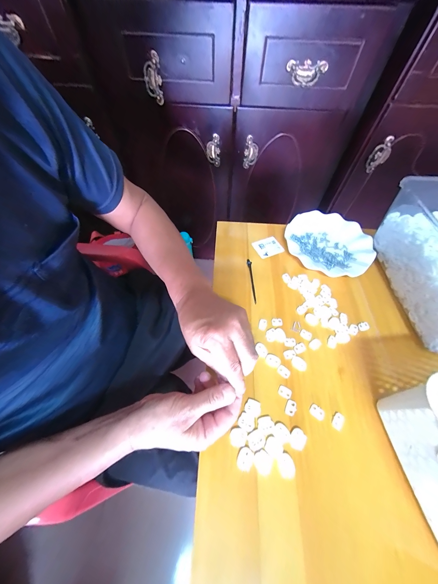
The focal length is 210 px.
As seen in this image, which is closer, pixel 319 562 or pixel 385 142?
pixel 319 562

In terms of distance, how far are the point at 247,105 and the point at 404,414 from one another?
2.345ft

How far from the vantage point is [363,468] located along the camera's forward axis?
0.858 ft

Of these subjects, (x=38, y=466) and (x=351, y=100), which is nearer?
(x=38, y=466)

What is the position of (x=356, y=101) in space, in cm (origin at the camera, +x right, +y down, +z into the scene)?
(34.1, -47.1, 51.1)

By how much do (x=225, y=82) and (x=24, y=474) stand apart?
0.796 m

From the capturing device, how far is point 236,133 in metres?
0.599

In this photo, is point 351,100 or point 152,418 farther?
point 351,100

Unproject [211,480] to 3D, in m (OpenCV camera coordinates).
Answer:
(-0.009, 0.251, 0.276)

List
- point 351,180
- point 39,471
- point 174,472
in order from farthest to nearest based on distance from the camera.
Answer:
point 351,180 → point 174,472 → point 39,471

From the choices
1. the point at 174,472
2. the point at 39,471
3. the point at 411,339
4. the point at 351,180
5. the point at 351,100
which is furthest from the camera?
the point at 351,180

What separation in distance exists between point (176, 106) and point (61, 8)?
25.1 cm

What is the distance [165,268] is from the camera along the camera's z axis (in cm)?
31.7

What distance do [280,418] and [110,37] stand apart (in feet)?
2.630

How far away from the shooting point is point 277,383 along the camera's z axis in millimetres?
320

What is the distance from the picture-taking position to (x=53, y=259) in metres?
0.231

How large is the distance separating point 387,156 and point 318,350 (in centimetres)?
60.0

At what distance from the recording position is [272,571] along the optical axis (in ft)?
0.734

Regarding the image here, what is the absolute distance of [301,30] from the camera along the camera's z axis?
0.414 m

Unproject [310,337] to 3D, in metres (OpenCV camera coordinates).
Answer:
(0.158, 0.078, 0.358)

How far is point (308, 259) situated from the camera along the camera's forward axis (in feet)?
1.465

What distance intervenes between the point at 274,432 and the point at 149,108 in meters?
0.763

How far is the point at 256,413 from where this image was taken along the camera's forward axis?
0.296 meters
